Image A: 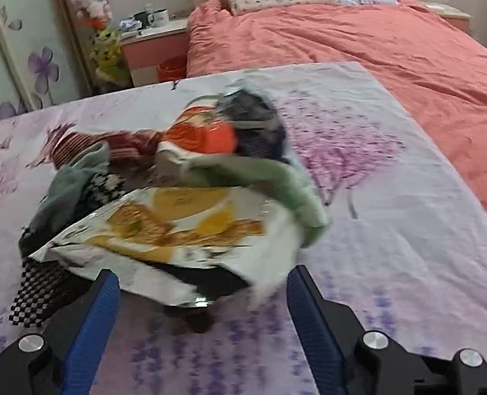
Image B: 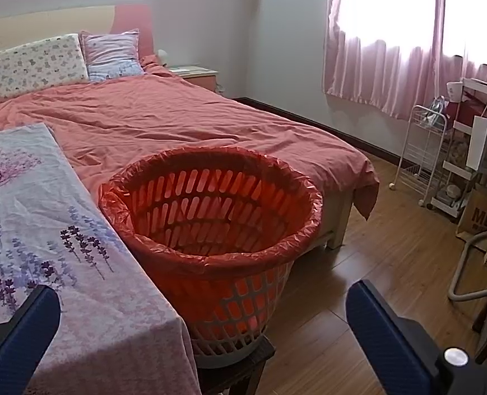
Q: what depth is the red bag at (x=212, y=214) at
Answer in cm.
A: ~57.9 centimeters
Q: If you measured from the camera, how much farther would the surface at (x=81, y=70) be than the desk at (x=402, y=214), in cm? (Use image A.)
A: ~185.6 centimeters
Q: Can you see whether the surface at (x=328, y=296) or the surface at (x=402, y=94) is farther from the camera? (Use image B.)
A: The surface at (x=402, y=94)
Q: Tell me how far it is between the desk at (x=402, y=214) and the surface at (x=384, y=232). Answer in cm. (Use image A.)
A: ~2.5 centimeters
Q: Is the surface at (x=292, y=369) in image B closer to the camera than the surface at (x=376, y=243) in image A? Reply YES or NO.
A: NO
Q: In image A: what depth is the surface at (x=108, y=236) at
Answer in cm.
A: ~17.8 centimeters
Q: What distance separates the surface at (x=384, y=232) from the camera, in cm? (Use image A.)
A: ~23.9 centimeters
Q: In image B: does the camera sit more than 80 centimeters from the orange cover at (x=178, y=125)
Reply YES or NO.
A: YES
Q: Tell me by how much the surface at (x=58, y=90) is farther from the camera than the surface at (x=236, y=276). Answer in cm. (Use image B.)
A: ~151.9 centimeters
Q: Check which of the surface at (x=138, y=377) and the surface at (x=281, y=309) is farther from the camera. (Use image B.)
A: The surface at (x=281, y=309)
